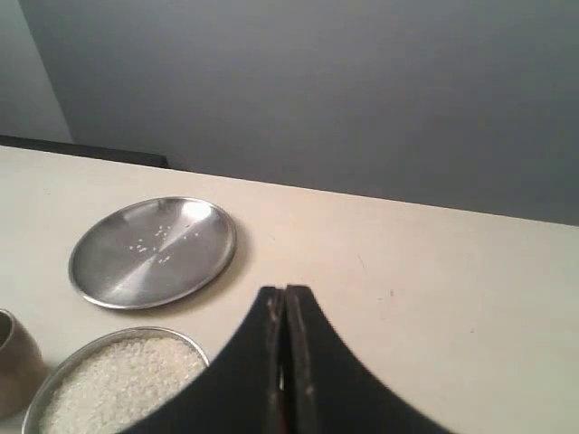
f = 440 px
Question: For this image, determine the depth of the spot at <347, 403>. [millimetres]
Answer: ~67 mm

Question: For this image, determine the depth of the spot at <110, 156>. [millimetres]
Answer: ~1032 mm

Question: For this image, determine the depth of the spot at <495, 316>. [millimetres]
Answer: ~474 mm

Question: For this image, determine the depth of the spot at <124, 171>. [millimetres]
Answer: ~748 mm

Question: For this image, determine the depth of the spot at <227, 201>. [millimetres]
Answer: ~667 mm

Question: For this image, determine the depth of the spot at <545, 137>. [millimetres]
Answer: ~776 mm

